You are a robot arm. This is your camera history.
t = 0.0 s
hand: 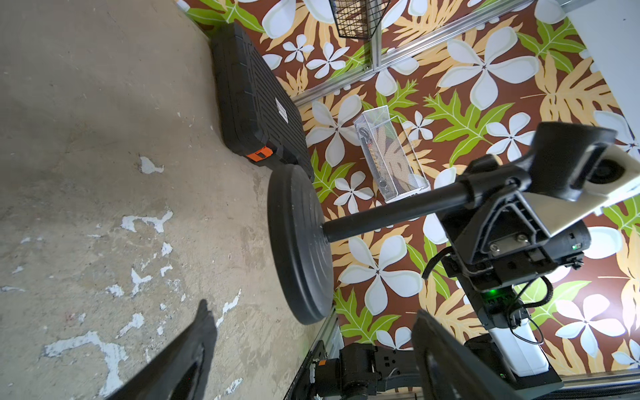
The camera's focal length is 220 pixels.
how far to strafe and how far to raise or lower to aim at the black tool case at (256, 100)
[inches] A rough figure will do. left by 5 and up by 2
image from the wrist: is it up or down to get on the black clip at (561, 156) up
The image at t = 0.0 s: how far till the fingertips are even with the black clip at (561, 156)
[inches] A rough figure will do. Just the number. 3
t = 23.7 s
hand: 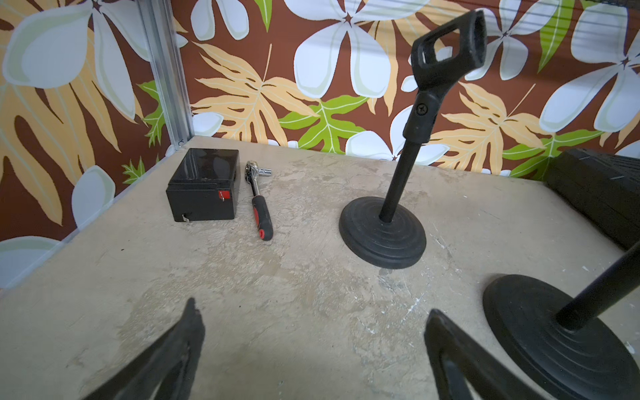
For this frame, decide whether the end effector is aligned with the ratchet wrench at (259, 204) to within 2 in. no
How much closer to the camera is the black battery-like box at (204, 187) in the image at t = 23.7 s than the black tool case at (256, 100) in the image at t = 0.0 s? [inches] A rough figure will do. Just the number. 7
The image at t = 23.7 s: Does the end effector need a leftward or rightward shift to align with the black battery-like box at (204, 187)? left
